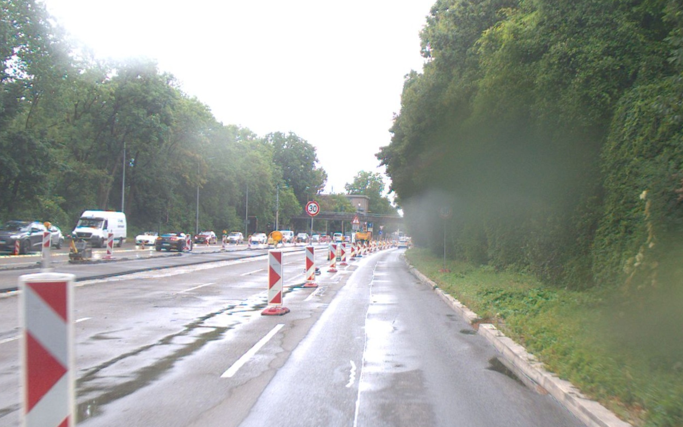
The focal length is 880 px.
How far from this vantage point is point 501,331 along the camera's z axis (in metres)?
13.3

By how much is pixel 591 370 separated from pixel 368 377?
247 cm

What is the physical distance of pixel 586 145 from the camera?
20.2 meters

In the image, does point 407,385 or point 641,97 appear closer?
point 407,385

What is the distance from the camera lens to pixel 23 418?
509cm

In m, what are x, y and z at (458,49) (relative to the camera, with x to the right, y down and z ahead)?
(5.23, -6.99, 39.18)

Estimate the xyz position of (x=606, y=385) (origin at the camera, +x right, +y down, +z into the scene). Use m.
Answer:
(2.47, 1.53, 8.03)

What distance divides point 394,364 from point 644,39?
1245 centimetres

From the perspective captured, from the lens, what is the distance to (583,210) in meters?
19.9

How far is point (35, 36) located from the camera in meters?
54.4

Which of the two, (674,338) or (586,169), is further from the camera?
(586,169)

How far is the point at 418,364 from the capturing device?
35.6 feet

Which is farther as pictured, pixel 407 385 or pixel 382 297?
pixel 382 297

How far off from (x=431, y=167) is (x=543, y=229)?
104 ft

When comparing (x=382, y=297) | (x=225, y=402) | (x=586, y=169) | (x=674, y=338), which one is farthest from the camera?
(x=382, y=297)

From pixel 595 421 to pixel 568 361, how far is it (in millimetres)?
2184

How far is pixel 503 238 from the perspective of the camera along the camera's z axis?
36646 mm

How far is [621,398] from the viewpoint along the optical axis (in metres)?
7.31

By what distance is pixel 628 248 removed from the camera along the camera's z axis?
59.2ft

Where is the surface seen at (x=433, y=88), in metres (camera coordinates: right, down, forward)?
(4.88, -6.29, 46.34)

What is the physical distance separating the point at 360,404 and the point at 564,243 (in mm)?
13444

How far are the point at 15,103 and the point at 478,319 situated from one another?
152 feet

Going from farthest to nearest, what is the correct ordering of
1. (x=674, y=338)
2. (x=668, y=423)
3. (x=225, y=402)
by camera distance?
(x=674, y=338) → (x=225, y=402) → (x=668, y=423)
